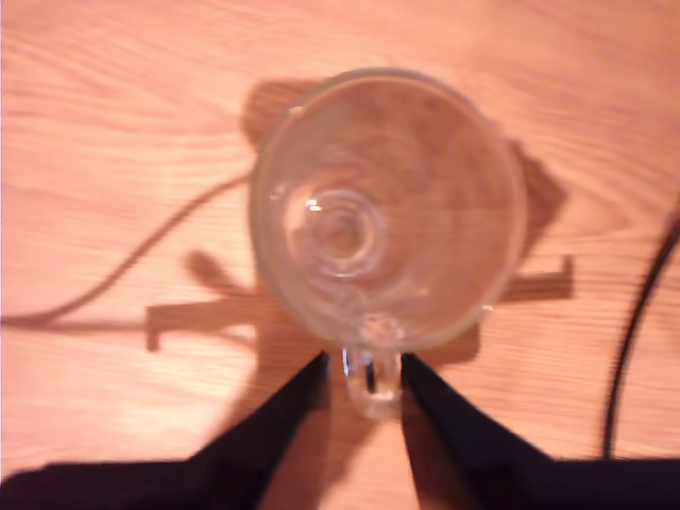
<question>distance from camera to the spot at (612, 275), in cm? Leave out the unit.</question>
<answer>24.0</answer>
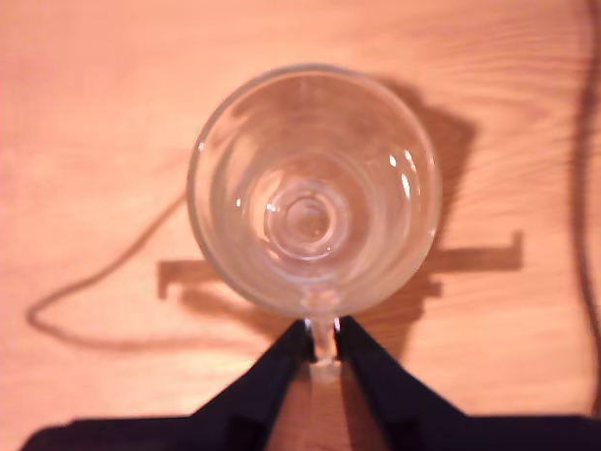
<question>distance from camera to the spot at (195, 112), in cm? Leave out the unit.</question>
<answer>25.2</answer>
